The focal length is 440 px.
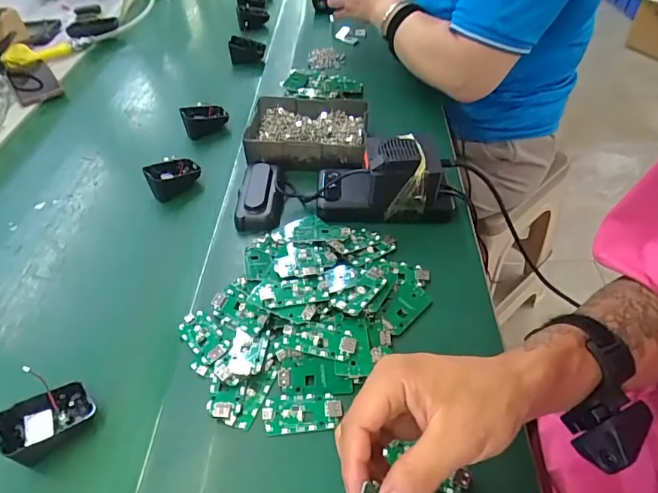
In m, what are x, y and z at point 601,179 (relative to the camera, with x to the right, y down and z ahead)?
(0.953, -0.234, 1.626)

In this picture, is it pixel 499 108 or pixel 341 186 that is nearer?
pixel 341 186

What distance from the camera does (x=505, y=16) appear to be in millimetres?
580

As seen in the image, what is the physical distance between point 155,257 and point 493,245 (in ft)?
2.170

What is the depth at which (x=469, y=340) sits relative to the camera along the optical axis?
1.412ft

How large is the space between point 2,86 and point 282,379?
0.766m

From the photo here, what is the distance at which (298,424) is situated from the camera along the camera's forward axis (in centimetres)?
36.1

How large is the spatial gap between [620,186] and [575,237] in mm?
350

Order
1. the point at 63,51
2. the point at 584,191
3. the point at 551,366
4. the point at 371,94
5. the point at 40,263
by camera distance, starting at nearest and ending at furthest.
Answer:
the point at 551,366 → the point at 40,263 → the point at 371,94 → the point at 63,51 → the point at 584,191

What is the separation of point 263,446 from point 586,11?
2.332 ft

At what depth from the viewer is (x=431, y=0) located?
68.0 centimetres

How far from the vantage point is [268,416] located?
14.31 inches

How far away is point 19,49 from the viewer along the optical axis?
2.820ft

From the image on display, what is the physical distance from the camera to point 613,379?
31.9cm

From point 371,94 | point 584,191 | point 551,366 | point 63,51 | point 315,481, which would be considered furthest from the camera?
point 584,191

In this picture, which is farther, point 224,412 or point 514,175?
point 514,175

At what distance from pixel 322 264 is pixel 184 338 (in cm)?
15.3

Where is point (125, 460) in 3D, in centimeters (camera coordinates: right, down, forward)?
(-16.3, 17.1, 34.4)

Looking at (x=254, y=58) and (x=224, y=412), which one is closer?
(x=224, y=412)

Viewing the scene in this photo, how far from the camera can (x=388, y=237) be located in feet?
1.641

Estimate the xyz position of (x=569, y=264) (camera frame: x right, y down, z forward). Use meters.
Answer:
(0.724, 0.053, 1.398)

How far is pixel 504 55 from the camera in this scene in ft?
2.039

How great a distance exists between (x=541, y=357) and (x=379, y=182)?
0.814 feet
